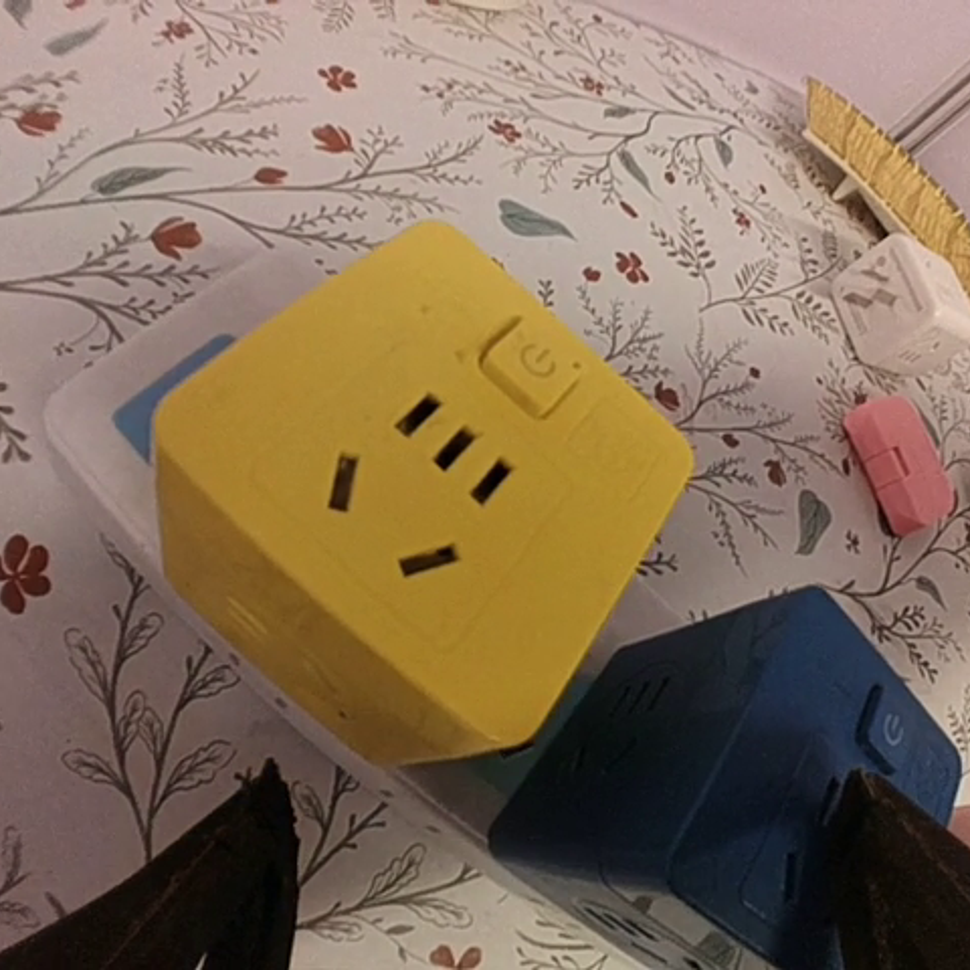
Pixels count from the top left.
Along the image's horizontal, which way should someone push the yellow cube seen at (417, 494) to move it toward the pink cube seen at (888, 433), right or left? Answer: Right.
If depth is the z coordinate along the optical axis, pointing away from the lens, is the depth of the blue cube seen at (669, 819) higher than that of the pink cube seen at (888, 433)? Answer: No.
If the camera faces along -z, as in OpenGL, which would have the smaller z coordinate, the yellow cube seen at (417, 494) or the pink cube seen at (888, 433)? Answer: The pink cube.
Suppose the blue cube seen at (669, 819) moved straight down the image without any sideways drift. Would it end up in the right half of the frame? Answer: Yes.
Viewing this image upside down (turned, not mirrored), which side of the pink cube seen at (888, 433) is the blue cube seen at (669, 819) on, right or left? Answer: Right.
